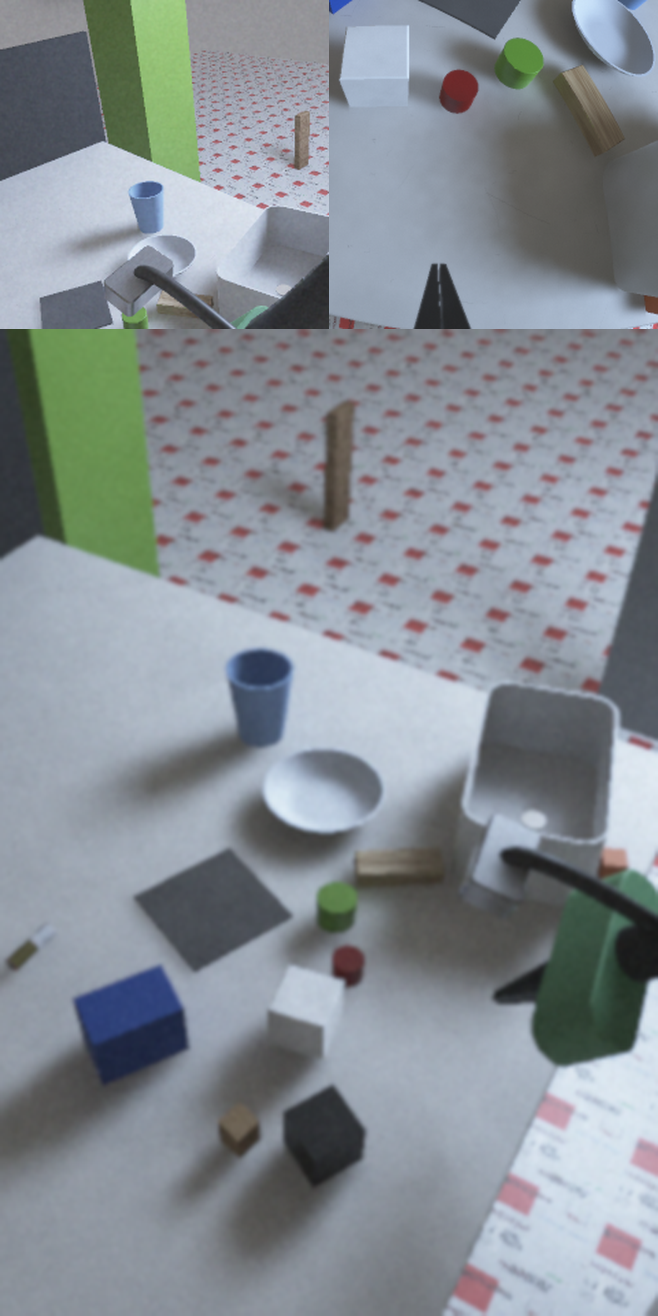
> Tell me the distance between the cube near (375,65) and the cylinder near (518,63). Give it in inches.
~4.7 inches
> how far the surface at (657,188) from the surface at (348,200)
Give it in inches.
~9.5 inches
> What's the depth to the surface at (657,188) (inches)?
~8.1 inches
